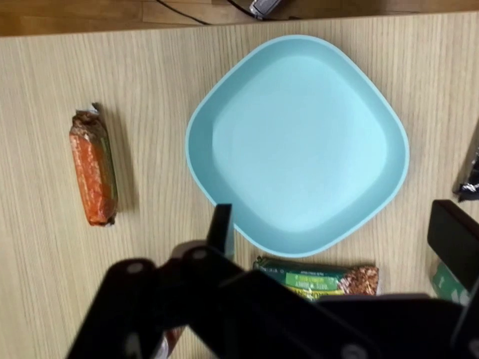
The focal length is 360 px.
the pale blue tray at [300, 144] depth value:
36.0 centimetres
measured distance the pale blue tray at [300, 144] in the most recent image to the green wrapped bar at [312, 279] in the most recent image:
13.8 centimetres
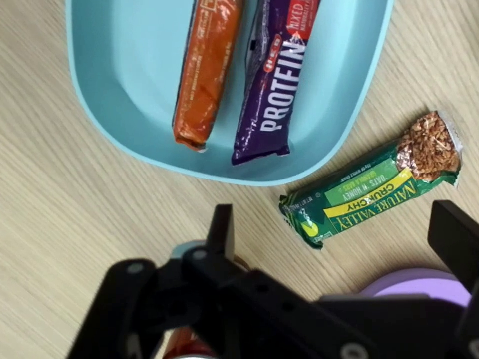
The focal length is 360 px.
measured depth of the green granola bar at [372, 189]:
25.3 centimetres
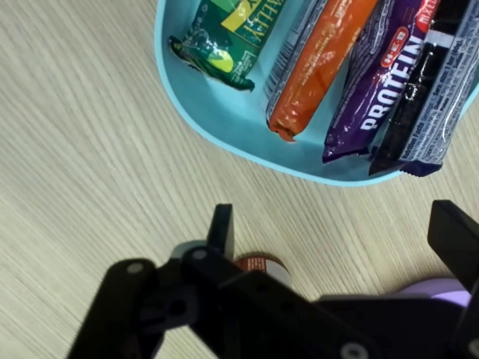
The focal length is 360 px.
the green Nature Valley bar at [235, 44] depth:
19.6 centimetres
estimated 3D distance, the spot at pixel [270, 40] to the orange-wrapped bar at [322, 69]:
4.9 centimetres
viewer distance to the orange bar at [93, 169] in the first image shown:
37.7 centimetres
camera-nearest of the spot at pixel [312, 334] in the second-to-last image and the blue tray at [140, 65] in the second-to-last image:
the spot at pixel [312, 334] in the second-to-last image
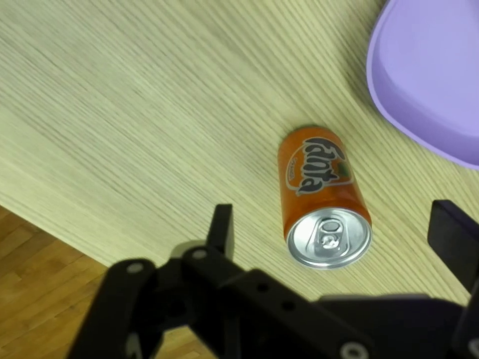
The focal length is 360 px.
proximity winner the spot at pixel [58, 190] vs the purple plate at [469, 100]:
the purple plate at [469, 100]
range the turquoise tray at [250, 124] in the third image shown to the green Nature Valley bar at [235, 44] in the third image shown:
6.0 centimetres
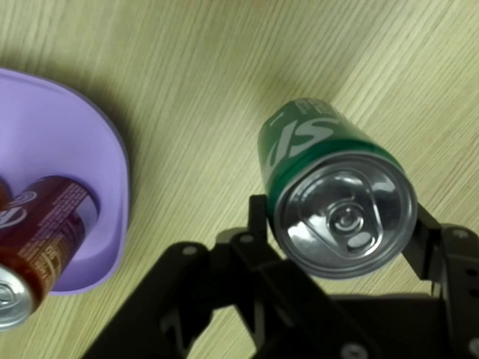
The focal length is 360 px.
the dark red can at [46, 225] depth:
24.6 centimetres
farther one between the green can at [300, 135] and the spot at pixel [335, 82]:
the spot at pixel [335, 82]
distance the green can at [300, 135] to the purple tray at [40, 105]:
21.2 centimetres
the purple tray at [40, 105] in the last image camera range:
27.7 centimetres
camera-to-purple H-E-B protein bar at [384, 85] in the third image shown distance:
19.6 centimetres
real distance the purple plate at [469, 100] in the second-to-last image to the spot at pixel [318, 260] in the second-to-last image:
17.5 centimetres
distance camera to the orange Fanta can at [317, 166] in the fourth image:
24.3 centimetres
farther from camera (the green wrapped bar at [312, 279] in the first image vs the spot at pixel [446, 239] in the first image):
the green wrapped bar at [312, 279] in the first image
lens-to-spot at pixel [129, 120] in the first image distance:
39.6 centimetres
